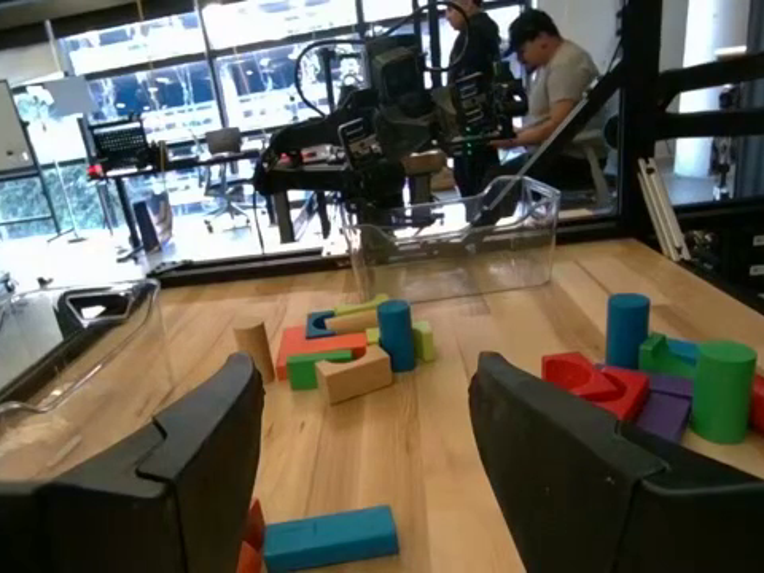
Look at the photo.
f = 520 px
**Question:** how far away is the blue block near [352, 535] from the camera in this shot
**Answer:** 0.275 meters.

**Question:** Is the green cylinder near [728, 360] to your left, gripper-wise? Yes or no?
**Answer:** No.

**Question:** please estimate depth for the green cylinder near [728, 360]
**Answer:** 0.299 meters.

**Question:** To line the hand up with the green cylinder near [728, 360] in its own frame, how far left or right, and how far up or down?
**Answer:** Right: 0.230 meters, down: 0.085 meters.

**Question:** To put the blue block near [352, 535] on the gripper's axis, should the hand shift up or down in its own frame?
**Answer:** Down.

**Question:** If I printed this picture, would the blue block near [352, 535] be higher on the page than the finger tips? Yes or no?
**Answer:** No.

